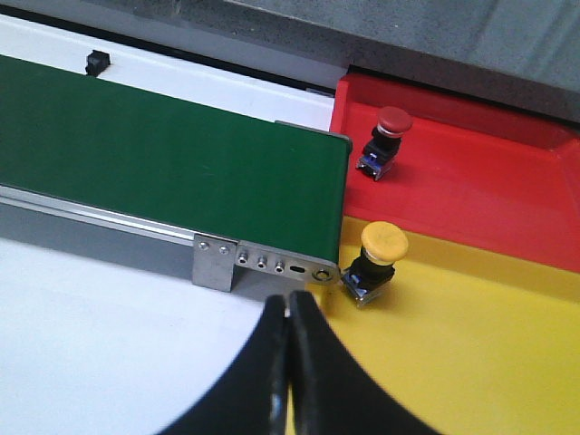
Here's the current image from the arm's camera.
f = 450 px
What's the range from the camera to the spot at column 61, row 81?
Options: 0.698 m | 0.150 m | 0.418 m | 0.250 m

0.418 m

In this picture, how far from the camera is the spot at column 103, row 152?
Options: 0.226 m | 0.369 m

0.369 m

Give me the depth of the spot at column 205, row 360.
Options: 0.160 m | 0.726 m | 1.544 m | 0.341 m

0.341 m

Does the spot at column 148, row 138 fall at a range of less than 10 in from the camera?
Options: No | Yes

No

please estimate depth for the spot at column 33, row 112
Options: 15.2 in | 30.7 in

15.2 in

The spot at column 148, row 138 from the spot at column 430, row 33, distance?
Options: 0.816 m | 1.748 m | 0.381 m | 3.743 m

0.381 m

